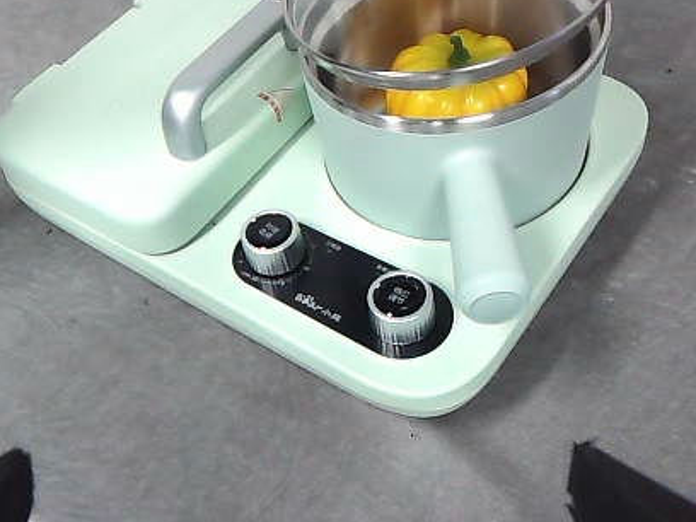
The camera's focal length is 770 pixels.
### Range to pixel (302, 121)? Answer in millimeters.
I'd estimate 494 millimeters.

### How far is pixel (87, 263) to pixel (314, 504)? Answer in millimeters.
It comes to 240 millimeters.

### What distance separates pixel (87, 263) from the camera? Answer in millimeters.
About 522 millimeters.

### I'd like to know the distance between pixel (123, 471) and pixel (294, 507). Answer in millimeters.
Around 101 millimeters.

### Could you tell me how far apart pixel (536, 98) and pixel (104, 164) really are? Answer in millimeters.
About 246 millimeters.

### Compare the depth of pixel (536, 98) and pixel (104, 164). Which is farther?
Pixel (104, 164) lies farther out.

### Depth reading at pixel (314, 504)? Answer in millimeters.
Maybe 397 millimeters.

